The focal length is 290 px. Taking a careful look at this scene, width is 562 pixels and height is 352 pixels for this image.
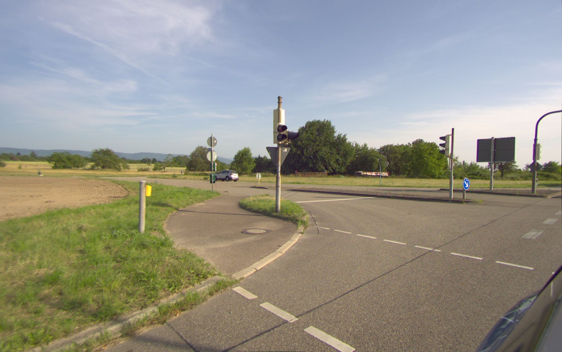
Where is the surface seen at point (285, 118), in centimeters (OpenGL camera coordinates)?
(27, 175, -988)

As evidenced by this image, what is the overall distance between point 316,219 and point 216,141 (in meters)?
10.1

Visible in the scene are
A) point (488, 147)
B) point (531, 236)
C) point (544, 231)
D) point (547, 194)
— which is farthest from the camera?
point (488, 147)

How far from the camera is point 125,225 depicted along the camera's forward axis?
653 centimetres

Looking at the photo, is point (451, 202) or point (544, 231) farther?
point (451, 202)

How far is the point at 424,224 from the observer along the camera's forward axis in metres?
8.16

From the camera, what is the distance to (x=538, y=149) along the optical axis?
20000 mm

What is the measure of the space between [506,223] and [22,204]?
19.8m

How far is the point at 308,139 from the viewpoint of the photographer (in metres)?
77.6

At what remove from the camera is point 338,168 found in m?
77.2

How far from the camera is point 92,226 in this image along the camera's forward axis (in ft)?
20.3

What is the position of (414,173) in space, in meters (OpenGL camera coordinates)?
(31.80, -0.12, -67.24)

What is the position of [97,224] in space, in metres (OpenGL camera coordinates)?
(-4.05, -1.12, -6.54)

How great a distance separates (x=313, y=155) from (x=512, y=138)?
2243 inches

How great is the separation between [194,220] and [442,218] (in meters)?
7.77

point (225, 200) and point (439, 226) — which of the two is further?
point (225, 200)

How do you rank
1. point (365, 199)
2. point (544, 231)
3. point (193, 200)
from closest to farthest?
1. point (544, 231)
2. point (193, 200)
3. point (365, 199)

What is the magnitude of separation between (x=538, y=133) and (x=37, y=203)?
30641 mm

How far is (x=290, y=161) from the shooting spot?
3058 inches

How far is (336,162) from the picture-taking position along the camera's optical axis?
77.8 m

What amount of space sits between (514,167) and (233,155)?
211 ft

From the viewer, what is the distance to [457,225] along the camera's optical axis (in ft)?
26.7
